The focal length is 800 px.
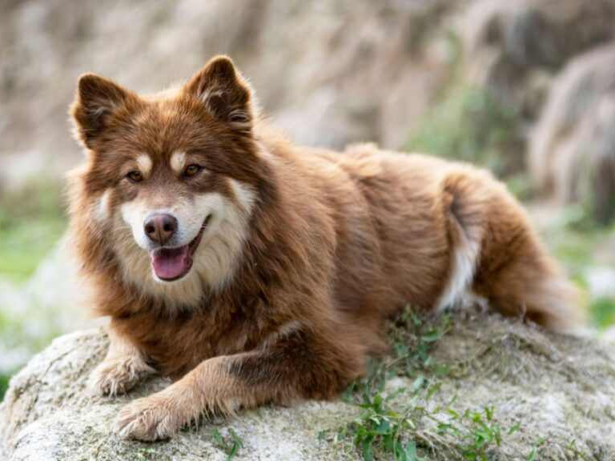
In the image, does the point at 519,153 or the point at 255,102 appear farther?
the point at 519,153

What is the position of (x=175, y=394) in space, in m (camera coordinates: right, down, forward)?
(-0.61, 0.76, 3.71)

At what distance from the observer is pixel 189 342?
4182mm

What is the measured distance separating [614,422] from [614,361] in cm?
65

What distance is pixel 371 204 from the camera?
5.03 m

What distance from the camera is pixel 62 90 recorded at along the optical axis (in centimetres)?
1909

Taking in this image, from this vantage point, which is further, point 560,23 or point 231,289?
point 560,23

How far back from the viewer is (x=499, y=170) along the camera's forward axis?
13.6 m

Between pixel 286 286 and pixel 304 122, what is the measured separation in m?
11.3

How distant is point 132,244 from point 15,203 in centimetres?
1449

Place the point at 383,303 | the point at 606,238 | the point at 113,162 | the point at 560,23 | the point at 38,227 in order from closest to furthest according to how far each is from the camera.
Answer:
the point at 113,162 < the point at 383,303 < the point at 606,238 < the point at 560,23 < the point at 38,227

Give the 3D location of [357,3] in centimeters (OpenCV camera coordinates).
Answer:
(103, -469, 1665)

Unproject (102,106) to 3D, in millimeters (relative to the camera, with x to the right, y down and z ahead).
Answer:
(-1069, -651, 4168)

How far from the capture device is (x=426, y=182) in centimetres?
539

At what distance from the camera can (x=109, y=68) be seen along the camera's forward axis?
61.6 ft

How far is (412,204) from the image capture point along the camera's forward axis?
5.18 metres

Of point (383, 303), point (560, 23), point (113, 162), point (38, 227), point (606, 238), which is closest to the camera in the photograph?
point (113, 162)

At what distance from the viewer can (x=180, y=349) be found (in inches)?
165

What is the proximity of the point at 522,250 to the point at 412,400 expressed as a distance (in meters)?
1.64

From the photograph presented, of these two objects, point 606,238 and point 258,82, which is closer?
point 606,238

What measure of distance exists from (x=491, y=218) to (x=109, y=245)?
8.25ft

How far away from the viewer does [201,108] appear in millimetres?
4153

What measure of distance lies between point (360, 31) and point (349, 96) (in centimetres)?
155
